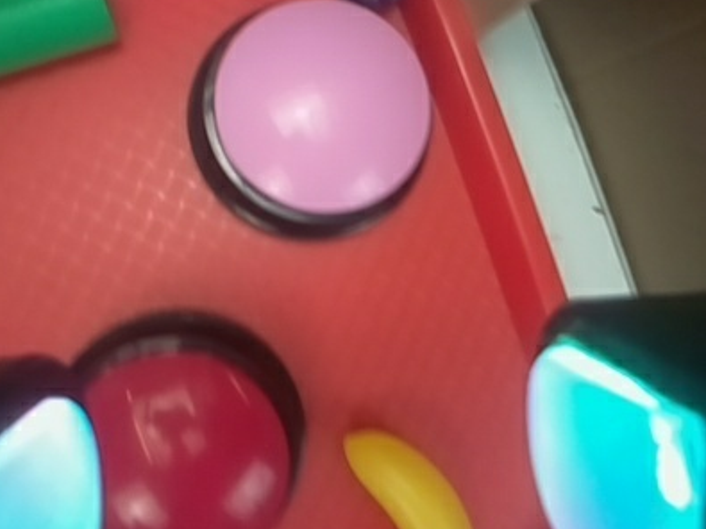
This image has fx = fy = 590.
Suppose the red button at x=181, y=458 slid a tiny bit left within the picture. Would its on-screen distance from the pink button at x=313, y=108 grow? yes
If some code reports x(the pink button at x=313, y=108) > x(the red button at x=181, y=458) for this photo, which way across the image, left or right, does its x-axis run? right
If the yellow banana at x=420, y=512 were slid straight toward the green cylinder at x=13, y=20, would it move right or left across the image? left
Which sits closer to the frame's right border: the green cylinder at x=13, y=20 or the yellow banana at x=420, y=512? the yellow banana
